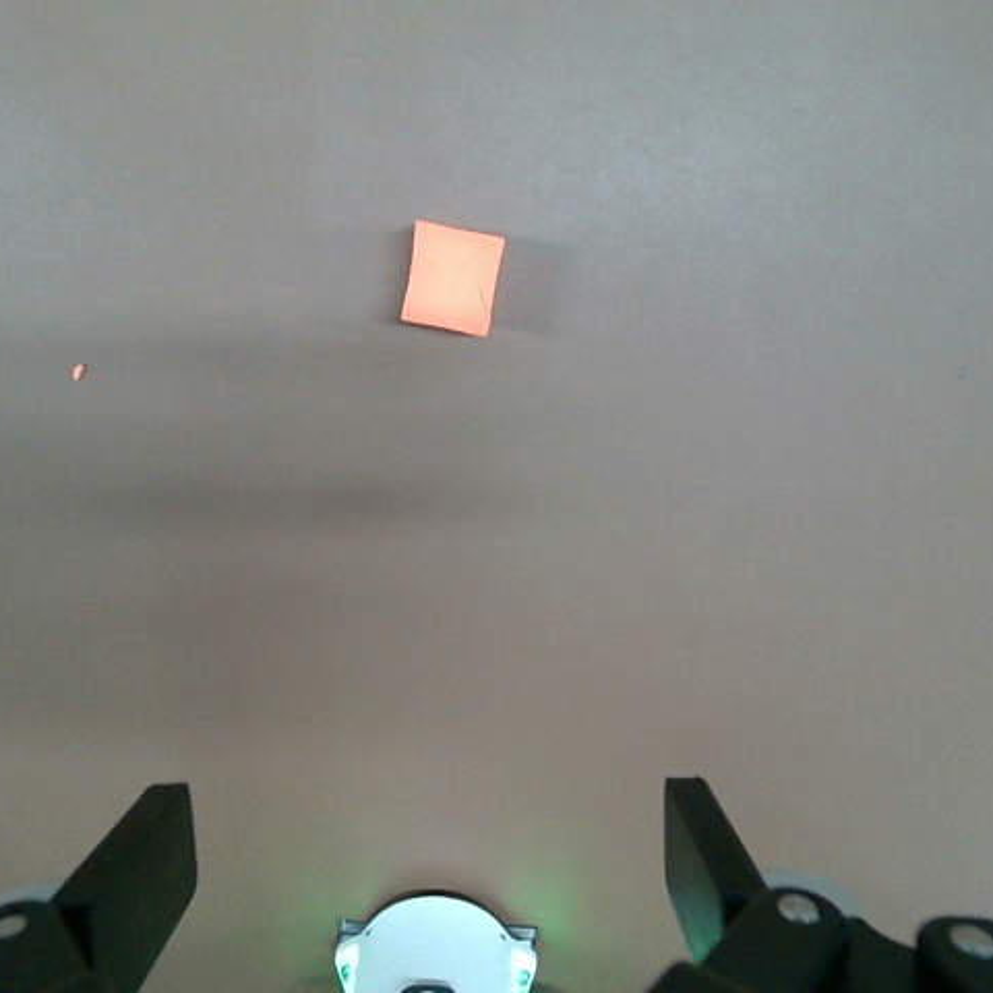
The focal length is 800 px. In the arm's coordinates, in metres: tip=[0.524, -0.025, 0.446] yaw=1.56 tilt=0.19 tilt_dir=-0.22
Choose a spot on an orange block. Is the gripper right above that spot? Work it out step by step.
Orange block: pixel (452, 278)
Where the gripper would land: (486, 398)
Error right in the picture ≈ -0.022 m
Error up in the picture ≈ 0.087 m
Picture right, in the arm's axes = (cos(yaw), sin(yaw)) = (cos(1.56), sin(1.56)) = (0.011, 1.000)
Picture up, in the arm's axes = (-sin(yaw), cos(yaw)) = (-1.000, 0.011)
Move = error right * picture right + error up * picture up = -0.022 * (0.011, 1.000) + 0.087 * (-1.000, 0.011) = (-0.087, -0.021) m
Target = tip + move = (0.524, -0.025) + (-0.087, -0.021) = (0.437, -0.046) m
Distance to move = sqrt((-0.087)^2 + (-0.021)^2) = 0.089 m
Lined up (within 0.02 m)? 0.089 >= 0.02, so no
